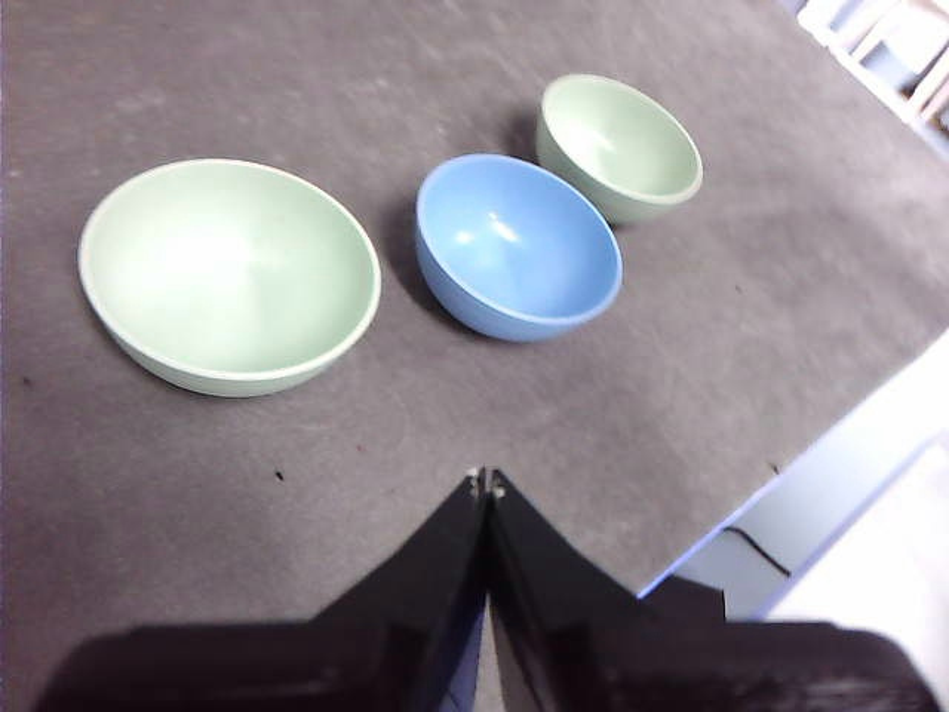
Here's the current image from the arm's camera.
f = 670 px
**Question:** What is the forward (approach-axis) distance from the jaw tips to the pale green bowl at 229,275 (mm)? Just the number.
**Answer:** 263

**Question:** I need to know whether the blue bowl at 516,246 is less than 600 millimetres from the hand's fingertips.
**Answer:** Yes.

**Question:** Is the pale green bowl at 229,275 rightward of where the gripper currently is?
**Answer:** No.

